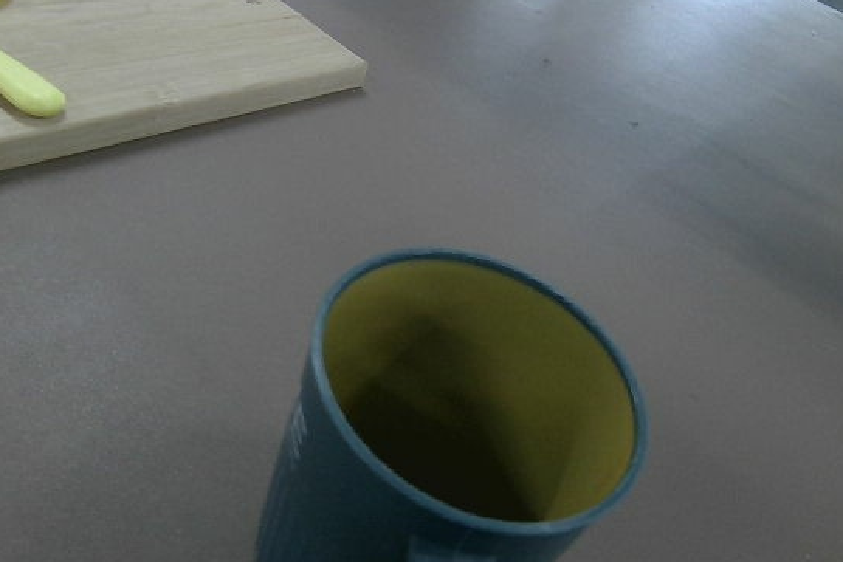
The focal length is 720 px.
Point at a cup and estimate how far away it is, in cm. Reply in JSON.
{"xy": [468, 423], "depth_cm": 22.4}
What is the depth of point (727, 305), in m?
0.397
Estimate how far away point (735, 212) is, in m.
0.483
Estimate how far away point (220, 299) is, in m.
0.291
